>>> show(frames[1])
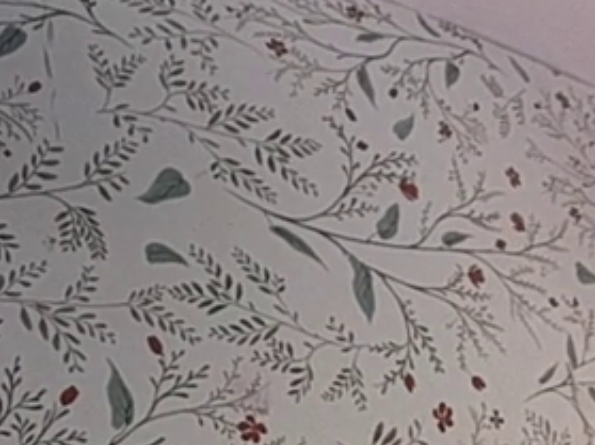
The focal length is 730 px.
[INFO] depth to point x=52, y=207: 13.5 inches.
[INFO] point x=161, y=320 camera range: 13.7 inches.
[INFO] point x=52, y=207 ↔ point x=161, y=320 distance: 3.0 inches.
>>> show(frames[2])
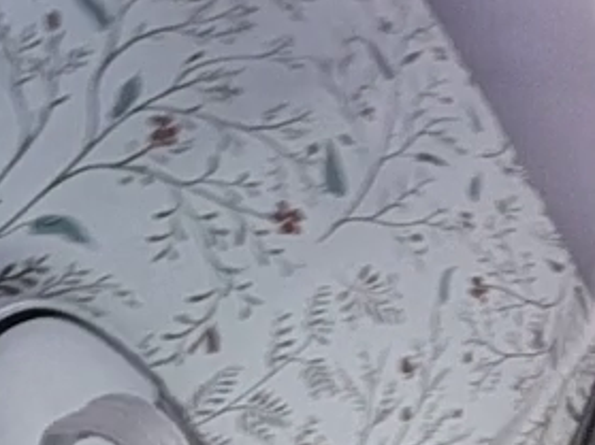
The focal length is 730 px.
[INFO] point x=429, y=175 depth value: 17.8 inches.
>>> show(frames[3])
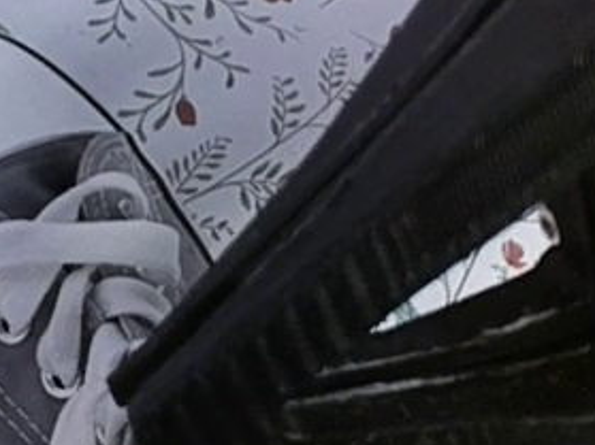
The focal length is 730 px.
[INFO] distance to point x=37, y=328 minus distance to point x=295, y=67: -5.1 inches.
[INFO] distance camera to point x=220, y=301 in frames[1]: 14.6 inches.
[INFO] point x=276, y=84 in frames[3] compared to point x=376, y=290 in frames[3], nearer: Point x=376, y=290 in frames[3].
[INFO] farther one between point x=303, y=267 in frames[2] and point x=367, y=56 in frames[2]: Point x=367, y=56 in frames[2].
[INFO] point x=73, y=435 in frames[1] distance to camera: 11.9 inches.
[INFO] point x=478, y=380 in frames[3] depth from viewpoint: 3.2 inches.
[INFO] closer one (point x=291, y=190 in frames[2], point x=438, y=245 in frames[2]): Point x=291, y=190 in frames[2].
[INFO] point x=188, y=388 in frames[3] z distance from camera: 2.8 inches.
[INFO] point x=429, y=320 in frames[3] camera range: 3.8 inches.
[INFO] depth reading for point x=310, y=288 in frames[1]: 15.9 inches.
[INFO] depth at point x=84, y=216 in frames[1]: 13.7 inches.
